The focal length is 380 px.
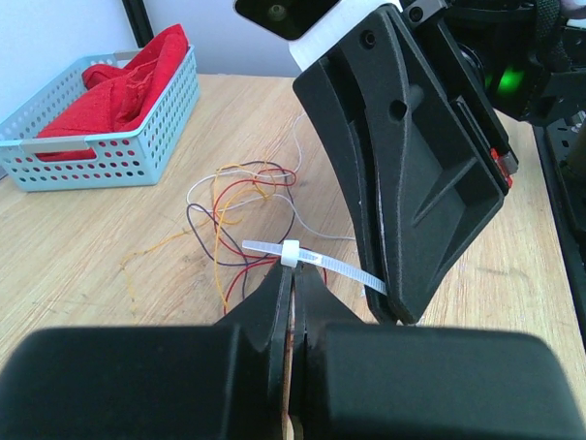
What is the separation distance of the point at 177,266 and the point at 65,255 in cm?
13.6

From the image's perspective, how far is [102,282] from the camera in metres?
0.377

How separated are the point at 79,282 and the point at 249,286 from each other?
0.177 m

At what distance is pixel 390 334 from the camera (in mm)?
34

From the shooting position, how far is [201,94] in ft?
2.259

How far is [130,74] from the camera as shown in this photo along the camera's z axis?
51.1cm

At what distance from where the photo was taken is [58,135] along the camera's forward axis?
1.636ft

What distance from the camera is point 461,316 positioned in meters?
0.313

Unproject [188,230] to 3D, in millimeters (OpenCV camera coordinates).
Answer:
(-117, 11, 424)

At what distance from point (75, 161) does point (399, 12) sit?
44.4 cm

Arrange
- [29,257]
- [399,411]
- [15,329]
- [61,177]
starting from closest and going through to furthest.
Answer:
[399,411] < [15,329] < [29,257] < [61,177]

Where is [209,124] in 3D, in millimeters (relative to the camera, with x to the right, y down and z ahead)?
(-132, -151, 602)

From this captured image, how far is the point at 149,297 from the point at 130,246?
0.081 metres

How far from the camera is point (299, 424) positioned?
0.070 metres

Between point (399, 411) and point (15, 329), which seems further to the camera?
point (15, 329)

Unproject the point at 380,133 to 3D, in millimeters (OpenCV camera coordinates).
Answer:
(34, -33, 146)

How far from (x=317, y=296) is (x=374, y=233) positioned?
0.058 meters

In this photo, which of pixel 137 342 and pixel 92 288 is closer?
pixel 137 342

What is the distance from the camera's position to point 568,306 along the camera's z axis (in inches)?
12.21

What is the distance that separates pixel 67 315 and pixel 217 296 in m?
0.143

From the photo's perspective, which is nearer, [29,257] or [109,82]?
[29,257]

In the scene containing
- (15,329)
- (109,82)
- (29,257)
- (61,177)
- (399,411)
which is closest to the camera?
(399,411)

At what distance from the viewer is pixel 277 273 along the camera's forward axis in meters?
0.123
